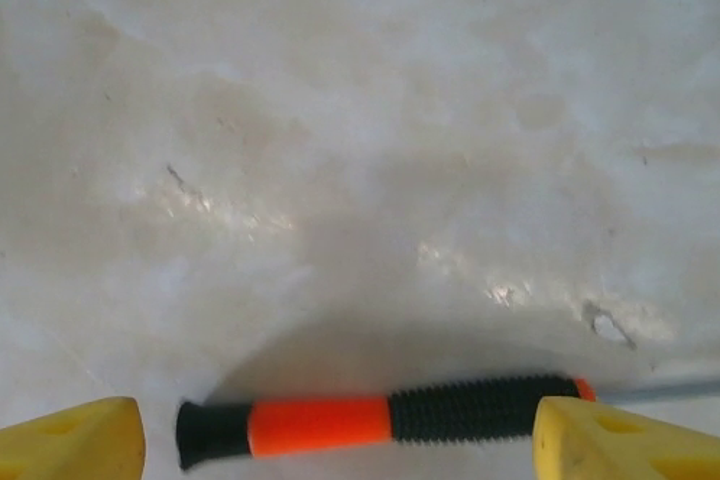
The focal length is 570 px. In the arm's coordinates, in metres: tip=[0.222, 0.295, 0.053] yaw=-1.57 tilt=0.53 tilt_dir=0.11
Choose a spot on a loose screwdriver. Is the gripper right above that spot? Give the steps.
Loose screwdriver: pixel (379, 420)
Going straight down, the gripper lands at: (349, 369)
Offset right in the image ≈ 0.007 m
Offset up in the image ≈ -0.011 m
Image right, in the arm's axes = (cos(yaw), sin(yaw)) = (cos(-1.57), sin(-1.57)) = (0.001, -1.000)
Image up, in the arm's axes = (-sin(yaw), cos(yaw)) = (1.000, 0.001)
Move = offset right × image right + offset up × image up = 0.007 × (0.001, -1.000) + (-0.011) × (1.000, 0.001) = (-0.011, -0.007) m
Target = tip + move = (0.222, 0.295) + (-0.011, -0.007) = (0.211, 0.288) m
Distance to move = √((-0.011)² + (-0.007)²) = 0.013 m
Lined up (within 0.02 m)? 0.013 < 0.02, so yes
